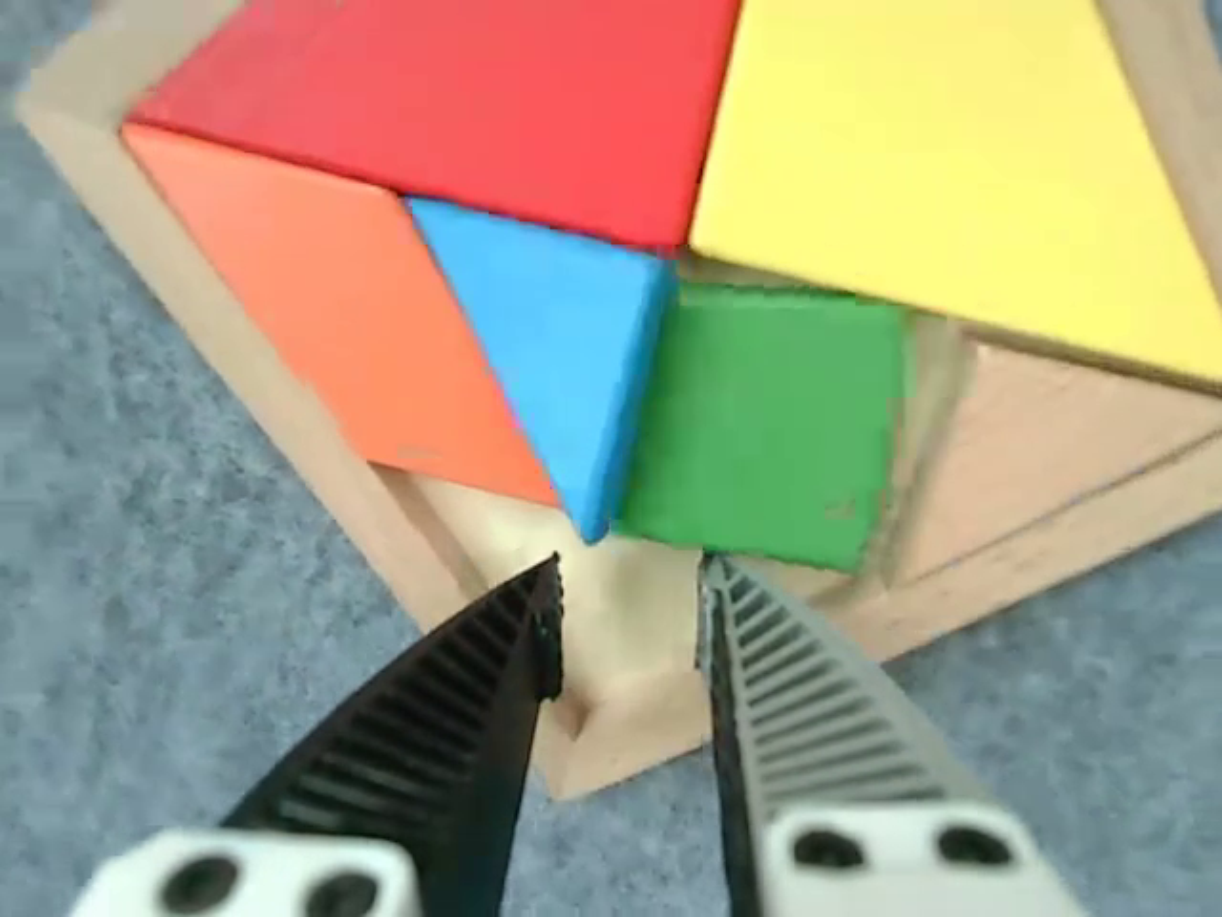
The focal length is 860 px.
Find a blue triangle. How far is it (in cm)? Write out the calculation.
Pixel: (556, 325)
Opposite edges: (493, 374), (675, 280)
Size in pixels = √((675 - 493)² + (374 - 280)²) = 205 px
Real size ≈ 2.6 cm
Distance from the camera = focal length · real size / size in pixels = 860 · 2.6 / 205 = 10.9 cm
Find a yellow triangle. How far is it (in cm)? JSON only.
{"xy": [955, 172], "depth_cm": 9.8}
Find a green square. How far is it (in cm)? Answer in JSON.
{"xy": [764, 423], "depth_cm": 10.9}
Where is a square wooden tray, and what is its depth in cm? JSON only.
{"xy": [631, 734], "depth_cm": 13.0}
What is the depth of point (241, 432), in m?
0.13
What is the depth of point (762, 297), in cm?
10.5
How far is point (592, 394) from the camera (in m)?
0.11
